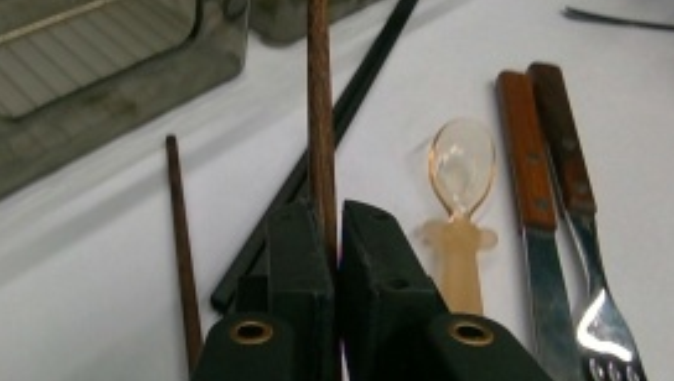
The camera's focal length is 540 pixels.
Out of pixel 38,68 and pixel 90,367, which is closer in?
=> Pixel 90,367
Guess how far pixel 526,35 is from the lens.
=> 32.9 cm
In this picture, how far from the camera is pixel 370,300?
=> 7.7 cm
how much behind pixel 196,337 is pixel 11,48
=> 6.4 cm
